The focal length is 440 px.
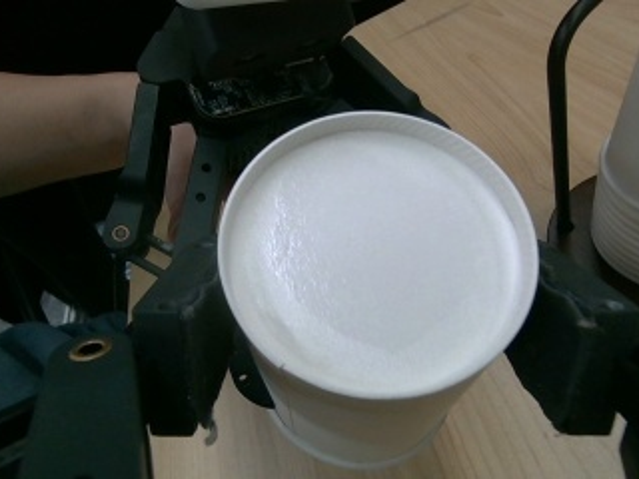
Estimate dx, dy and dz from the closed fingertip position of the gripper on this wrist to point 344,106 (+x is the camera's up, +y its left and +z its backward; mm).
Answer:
(54, 2, -44)

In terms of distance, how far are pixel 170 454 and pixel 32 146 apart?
200 mm

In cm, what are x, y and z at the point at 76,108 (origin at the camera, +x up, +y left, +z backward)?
(7.5, 13.9, -25.0)

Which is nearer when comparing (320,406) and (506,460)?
(320,406)

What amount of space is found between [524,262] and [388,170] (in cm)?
3.0

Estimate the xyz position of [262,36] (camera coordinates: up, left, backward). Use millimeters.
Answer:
(53, 15, -113)

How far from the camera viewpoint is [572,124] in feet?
0.961

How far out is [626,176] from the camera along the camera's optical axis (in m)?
0.174

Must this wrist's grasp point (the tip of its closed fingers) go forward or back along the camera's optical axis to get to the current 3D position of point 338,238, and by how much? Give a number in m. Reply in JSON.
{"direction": "back", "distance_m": 0.033}

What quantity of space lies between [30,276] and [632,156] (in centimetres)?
142.6

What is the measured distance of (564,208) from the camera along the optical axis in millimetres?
220

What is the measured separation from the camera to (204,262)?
8.2 centimetres

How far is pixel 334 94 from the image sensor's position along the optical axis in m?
0.155

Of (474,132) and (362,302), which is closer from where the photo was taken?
(362,302)

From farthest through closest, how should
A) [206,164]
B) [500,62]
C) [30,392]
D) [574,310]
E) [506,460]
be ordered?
1. [500,62]
2. [30,392]
3. [506,460]
4. [206,164]
5. [574,310]

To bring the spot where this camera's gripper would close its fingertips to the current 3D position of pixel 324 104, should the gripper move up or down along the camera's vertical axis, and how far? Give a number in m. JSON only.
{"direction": "up", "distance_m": 0.054}

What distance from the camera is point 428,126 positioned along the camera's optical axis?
0.086 meters

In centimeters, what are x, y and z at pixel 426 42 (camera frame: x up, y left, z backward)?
(19.6, -10.7, -42.9)

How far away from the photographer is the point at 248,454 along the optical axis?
9.11 inches

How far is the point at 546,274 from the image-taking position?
0.259 ft

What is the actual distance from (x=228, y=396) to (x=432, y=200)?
21.6 cm

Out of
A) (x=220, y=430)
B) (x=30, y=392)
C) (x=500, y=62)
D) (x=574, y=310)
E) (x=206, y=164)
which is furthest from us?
(x=500, y=62)

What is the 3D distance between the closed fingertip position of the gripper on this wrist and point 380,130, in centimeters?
3.7

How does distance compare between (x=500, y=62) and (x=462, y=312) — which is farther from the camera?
(x=500, y=62)

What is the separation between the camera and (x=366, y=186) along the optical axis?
0.084 metres

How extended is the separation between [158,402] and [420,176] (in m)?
0.061

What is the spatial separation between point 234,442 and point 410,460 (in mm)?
97
